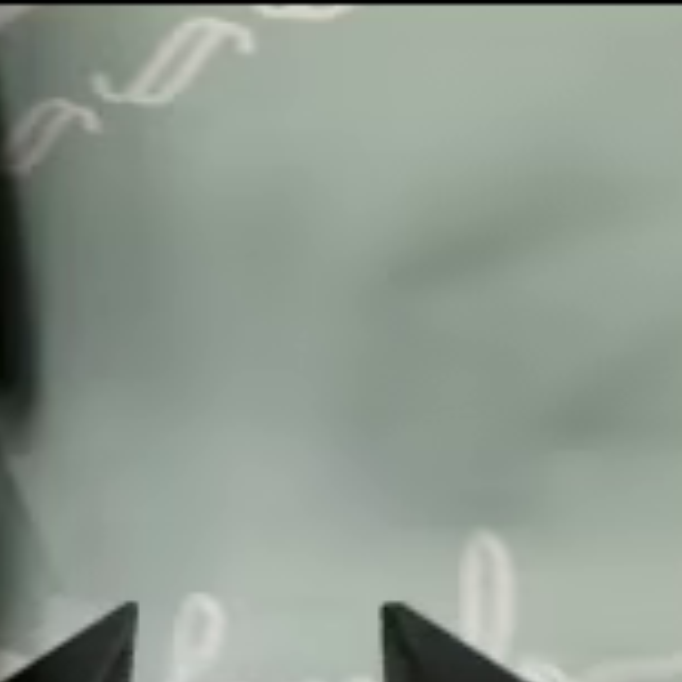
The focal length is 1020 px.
**Estimate how far from the lens pixel [407, 127] is. Answer in inches.**
6.9 inches

**Quick one: depth of pixel [644, 167]? Answer in inches.**
6.3 inches

**Quick one: depth of pixel [390, 51]? Answer in inches.**
6.8 inches

**Hey, which is nearer the camera, pixel [184, 37] or pixel [644, 127]?**
pixel [644, 127]

